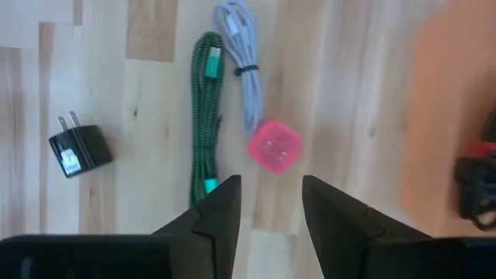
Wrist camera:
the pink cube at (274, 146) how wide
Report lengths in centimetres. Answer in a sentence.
Measured across, the pink cube at (274, 146) comes to 3.6 cm.
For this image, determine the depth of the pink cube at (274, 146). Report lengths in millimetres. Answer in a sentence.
From the lens, the pink cube at (274, 146) is about 189 mm away.
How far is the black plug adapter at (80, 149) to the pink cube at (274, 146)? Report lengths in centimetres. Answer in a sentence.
The black plug adapter at (80, 149) and the pink cube at (274, 146) are 16.4 cm apart.
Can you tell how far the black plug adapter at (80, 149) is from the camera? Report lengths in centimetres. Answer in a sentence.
The camera sees the black plug adapter at (80, 149) at a depth of 21.3 cm.
